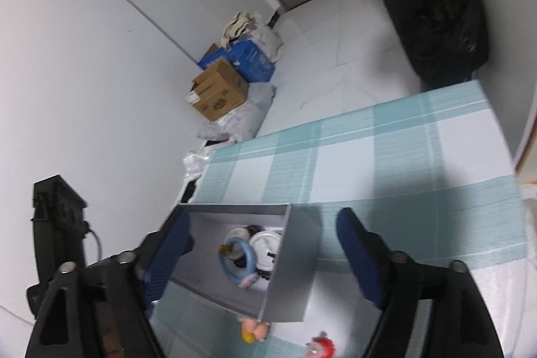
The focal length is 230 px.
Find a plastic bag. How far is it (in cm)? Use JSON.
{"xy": [240, 124], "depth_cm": 109.4}
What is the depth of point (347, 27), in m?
1.235
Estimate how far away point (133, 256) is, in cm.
6.7
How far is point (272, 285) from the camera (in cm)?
14.0
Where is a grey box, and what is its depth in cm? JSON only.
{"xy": [281, 298], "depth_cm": 14.3}
